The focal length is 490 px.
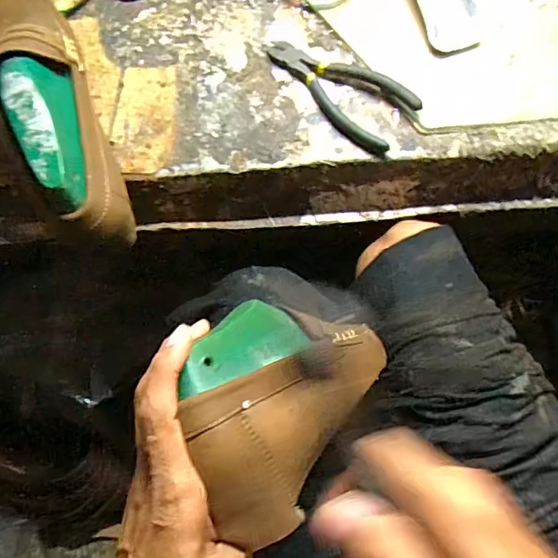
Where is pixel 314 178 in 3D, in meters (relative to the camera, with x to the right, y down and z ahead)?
(0.032, -0.092, 0.450)

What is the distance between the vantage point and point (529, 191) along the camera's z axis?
0.48 meters

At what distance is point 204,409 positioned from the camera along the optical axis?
272 millimetres

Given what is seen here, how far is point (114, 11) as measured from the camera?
49.5 cm

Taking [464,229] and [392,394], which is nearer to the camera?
[392,394]

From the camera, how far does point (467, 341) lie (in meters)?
0.39

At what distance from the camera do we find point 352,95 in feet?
1.50

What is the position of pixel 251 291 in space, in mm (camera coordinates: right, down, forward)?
(-27, 12, 487)

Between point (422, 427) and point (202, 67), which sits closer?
point (422, 427)

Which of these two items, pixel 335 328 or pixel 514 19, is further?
pixel 514 19

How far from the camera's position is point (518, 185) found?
47.2 cm

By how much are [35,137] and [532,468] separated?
43.0 centimetres

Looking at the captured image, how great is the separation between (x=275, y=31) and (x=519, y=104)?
9.47 inches

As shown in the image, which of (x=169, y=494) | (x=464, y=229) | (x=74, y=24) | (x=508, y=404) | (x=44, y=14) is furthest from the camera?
(x=464, y=229)

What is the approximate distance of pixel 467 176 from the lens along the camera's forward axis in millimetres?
459

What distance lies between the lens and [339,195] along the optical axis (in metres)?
0.47

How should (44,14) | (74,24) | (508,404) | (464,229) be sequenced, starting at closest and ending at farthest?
(508,404) → (44,14) → (74,24) → (464,229)

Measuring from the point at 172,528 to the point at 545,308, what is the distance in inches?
32.96

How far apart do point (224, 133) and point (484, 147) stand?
0.23 m

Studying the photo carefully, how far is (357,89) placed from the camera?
0.46 m

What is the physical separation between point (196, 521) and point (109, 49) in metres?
0.43

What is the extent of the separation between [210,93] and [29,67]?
15.5 cm

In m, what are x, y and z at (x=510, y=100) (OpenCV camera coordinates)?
(0.212, -0.164, 0.452)
